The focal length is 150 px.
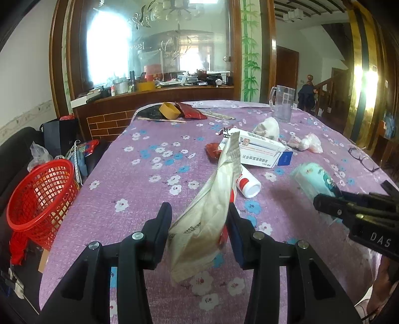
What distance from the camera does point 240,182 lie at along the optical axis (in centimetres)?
21.2

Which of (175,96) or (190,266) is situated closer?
(190,266)

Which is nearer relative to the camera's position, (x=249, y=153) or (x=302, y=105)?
(x=249, y=153)

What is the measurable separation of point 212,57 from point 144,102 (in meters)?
0.563

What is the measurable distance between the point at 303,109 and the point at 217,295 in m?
3.366

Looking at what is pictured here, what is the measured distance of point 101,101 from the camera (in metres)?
0.827

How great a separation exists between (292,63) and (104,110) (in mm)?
5160

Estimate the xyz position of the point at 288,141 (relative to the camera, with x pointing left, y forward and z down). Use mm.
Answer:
(-250, 369, -68)

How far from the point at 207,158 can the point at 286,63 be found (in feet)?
16.786

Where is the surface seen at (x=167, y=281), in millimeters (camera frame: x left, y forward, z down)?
(31, 119, 114)

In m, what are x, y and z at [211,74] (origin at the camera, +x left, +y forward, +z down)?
(-0.087, 0.880, -0.611)

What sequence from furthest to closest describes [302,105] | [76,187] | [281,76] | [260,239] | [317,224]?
[281,76], [302,105], [76,187], [317,224], [260,239]

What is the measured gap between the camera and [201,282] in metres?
0.118

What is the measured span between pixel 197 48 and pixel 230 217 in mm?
1116

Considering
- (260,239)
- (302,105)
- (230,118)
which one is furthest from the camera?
(302,105)

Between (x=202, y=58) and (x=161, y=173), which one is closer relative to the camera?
(x=161, y=173)

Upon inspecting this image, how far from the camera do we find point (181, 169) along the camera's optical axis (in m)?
0.276

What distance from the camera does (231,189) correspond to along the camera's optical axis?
4.21 inches

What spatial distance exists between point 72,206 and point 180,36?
1.120 m

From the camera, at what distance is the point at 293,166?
28.0 cm

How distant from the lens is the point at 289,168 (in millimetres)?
275

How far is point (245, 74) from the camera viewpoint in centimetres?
93.4

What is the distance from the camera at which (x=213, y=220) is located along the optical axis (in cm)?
9.4
